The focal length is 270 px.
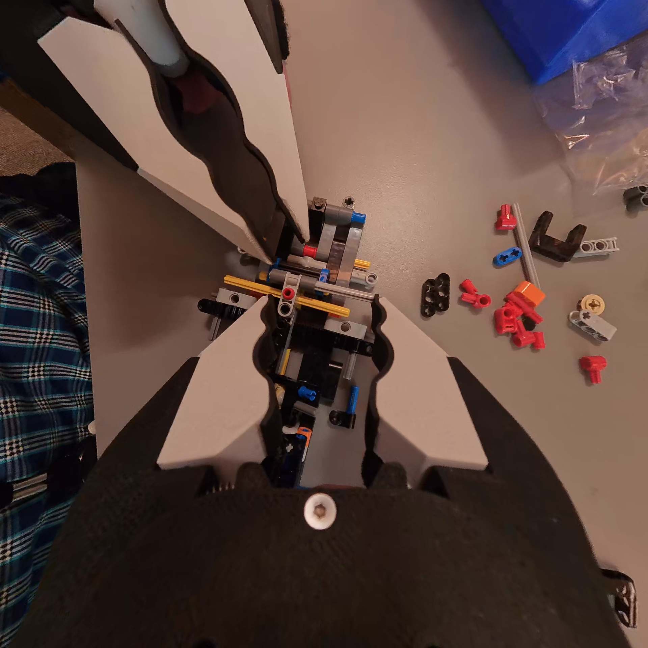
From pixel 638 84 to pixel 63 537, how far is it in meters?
0.327

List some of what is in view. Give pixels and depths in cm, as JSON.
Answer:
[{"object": "table", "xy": [403, 140], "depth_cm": 17.9}]

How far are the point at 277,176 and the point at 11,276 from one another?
0.156m

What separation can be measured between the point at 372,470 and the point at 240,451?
12.0 centimetres

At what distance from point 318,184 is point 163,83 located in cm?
9.4

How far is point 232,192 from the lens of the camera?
181mm

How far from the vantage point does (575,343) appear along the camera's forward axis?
0.162 m

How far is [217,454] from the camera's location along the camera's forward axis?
6.2 cm

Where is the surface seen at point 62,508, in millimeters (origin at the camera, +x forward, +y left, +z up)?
(152, 146, -103)

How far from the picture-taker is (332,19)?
189 mm

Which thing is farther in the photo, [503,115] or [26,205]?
[26,205]

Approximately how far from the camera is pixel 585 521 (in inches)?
6.02

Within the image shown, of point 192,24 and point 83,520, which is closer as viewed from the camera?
point 83,520

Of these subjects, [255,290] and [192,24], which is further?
[255,290]

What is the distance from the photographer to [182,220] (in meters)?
0.181

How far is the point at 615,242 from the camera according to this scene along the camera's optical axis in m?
0.160

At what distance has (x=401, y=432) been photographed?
0.067 metres

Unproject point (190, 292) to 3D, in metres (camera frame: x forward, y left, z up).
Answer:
(0.176, 0.087, 0.020)
